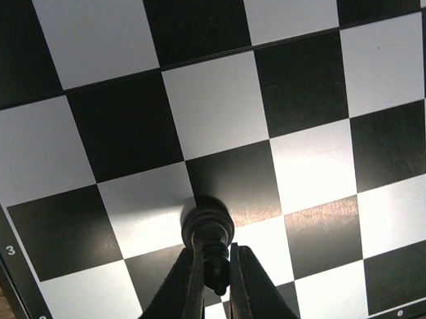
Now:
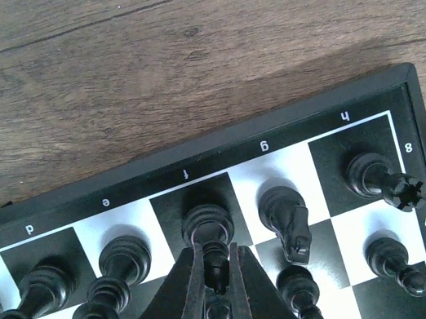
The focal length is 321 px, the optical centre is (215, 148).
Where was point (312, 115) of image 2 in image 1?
out of view
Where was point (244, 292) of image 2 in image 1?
on the gripper
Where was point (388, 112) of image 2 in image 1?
out of view
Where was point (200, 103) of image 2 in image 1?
out of view
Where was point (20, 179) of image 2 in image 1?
out of view
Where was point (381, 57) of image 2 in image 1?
out of view
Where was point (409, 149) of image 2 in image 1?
out of view
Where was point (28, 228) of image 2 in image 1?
out of view
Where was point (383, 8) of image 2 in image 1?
out of view
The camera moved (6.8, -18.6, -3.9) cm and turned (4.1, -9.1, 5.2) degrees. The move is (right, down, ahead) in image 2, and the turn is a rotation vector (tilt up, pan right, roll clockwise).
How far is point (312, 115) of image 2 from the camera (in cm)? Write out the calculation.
In image 1: out of view, so can't triangulate
Depth by eye ≈ 11.7 cm
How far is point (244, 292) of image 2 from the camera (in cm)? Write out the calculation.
In image 1: it moves with the camera, so can't triangulate
Depth by eye ≈ 6.4 cm
